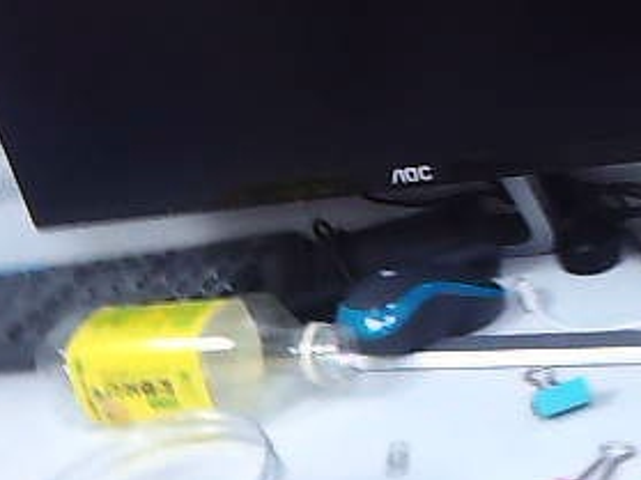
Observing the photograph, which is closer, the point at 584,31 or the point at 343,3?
the point at 584,31

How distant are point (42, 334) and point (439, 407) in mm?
288

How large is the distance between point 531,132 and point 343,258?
161mm

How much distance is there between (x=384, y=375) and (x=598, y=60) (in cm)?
19.9

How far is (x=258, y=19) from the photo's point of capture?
22.06 inches

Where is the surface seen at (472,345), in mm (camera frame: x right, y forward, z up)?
(80, 545, -56)

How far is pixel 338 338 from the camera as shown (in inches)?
21.35

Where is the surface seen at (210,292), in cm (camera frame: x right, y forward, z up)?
(-6.9, 66.2, -3.3)

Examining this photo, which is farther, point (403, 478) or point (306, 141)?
point (306, 141)

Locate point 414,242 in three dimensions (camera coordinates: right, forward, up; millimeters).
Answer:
(57, 625, -1)

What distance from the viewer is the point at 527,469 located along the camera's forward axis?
44.8cm

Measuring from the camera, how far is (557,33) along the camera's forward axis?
1.631 ft

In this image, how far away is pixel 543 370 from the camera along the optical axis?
1.692 feet

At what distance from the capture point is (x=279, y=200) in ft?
2.003

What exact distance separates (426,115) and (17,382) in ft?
1.071

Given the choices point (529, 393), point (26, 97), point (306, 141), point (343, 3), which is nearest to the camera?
point (529, 393)

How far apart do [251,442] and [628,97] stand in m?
0.244

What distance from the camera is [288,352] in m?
0.536

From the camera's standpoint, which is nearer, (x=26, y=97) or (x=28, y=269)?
(x=26, y=97)

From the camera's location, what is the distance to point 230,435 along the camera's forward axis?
0.430 m

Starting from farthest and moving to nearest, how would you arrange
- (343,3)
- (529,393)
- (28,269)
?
(28,269)
(343,3)
(529,393)

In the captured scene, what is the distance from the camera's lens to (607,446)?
444mm

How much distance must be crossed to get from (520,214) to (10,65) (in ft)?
1.054
